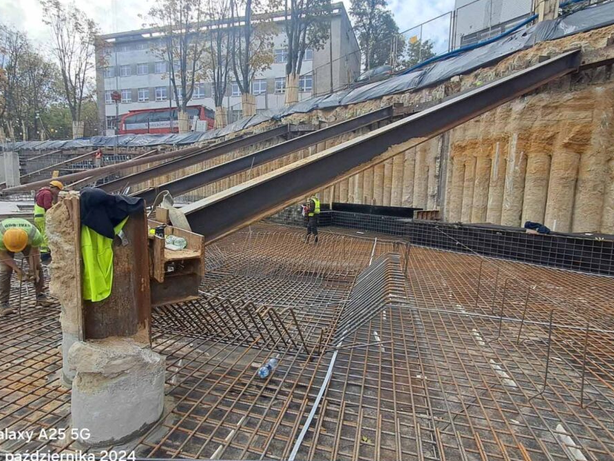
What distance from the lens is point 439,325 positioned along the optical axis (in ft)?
15.0

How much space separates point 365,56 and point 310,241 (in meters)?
26.4

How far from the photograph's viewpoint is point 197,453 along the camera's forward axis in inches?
92.9

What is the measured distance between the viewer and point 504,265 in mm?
7544

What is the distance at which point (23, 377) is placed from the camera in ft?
10.6

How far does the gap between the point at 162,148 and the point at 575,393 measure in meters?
26.1

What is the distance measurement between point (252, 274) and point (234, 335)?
302cm

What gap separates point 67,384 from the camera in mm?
3065

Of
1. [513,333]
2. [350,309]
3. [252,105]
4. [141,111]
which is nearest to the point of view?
[513,333]

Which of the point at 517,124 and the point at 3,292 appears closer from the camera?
the point at 3,292

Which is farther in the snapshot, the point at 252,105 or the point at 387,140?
the point at 252,105

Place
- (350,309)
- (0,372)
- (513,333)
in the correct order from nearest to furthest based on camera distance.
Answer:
1. (0,372)
2. (513,333)
3. (350,309)

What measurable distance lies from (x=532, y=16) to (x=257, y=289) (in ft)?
37.4

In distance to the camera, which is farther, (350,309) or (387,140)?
(350,309)

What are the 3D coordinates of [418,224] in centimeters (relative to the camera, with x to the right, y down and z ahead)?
(327, -16, 994)

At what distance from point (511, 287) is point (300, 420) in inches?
197

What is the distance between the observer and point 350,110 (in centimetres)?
1361

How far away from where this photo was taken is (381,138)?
4.36 m

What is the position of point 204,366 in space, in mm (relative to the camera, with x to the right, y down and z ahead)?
(-1068, 1409, 3519)

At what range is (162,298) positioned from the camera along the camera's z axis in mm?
2806

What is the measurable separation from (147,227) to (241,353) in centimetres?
197

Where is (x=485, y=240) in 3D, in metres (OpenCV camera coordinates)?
(4.39, 0.25, 8.38)

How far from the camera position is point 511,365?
11.8 ft
